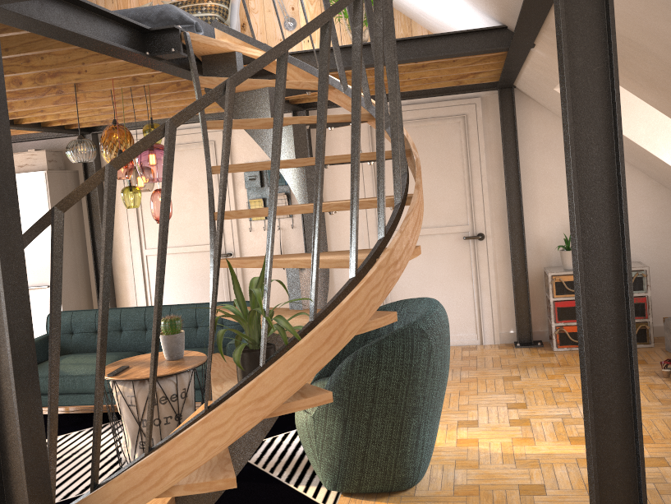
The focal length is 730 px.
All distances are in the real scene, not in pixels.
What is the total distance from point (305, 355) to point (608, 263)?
44.5 inches

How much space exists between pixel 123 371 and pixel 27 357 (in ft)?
7.12

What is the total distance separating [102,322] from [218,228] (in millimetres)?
531

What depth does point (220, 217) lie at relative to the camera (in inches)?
101

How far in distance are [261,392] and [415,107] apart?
465cm

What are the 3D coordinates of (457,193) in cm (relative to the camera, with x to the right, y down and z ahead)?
(114, -55, 678)

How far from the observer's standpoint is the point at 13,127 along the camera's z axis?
6.04 meters

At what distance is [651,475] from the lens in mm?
3830

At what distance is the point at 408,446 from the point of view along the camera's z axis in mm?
3783

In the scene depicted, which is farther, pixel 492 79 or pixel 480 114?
pixel 480 114

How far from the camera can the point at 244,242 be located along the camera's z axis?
7240mm

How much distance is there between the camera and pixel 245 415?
2.59m

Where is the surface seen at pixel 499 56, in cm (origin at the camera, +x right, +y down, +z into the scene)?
(113, -135, 497)

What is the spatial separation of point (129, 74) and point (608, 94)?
297 cm

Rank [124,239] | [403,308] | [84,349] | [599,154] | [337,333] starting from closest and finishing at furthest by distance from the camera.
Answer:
1. [599,154]
2. [337,333]
3. [403,308]
4. [84,349]
5. [124,239]

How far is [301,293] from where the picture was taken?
326cm

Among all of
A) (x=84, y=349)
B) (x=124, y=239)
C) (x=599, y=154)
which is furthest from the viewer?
(x=124, y=239)

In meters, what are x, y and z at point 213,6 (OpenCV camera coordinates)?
(-1.09, -2.20, 6.46)

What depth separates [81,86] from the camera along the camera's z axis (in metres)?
4.63

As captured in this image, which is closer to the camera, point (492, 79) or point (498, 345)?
point (492, 79)

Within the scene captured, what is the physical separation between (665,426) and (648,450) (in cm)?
42

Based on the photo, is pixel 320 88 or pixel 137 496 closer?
pixel 137 496

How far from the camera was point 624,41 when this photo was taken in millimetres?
3080
